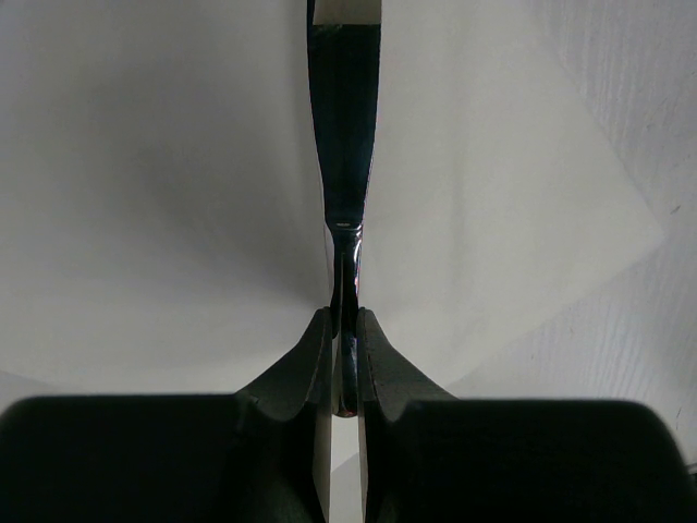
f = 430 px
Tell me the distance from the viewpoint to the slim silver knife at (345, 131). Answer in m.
0.099 meters
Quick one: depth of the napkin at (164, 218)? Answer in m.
0.128 meters
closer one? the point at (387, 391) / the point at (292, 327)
the point at (387, 391)
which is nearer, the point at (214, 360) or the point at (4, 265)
the point at (4, 265)
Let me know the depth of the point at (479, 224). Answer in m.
0.147 meters
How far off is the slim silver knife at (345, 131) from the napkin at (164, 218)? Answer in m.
0.064 meters
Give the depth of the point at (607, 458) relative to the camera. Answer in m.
0.031 meters
